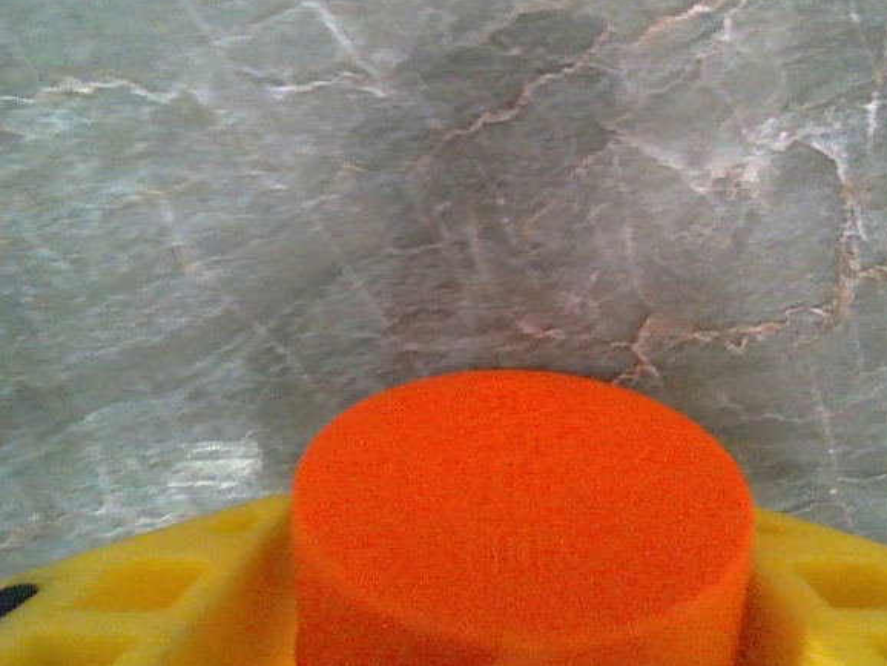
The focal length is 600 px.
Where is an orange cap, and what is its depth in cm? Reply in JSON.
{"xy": [524, 520], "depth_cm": 6.3}
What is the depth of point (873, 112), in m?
0.082
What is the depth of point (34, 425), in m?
0.098
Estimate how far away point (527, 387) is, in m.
0.088
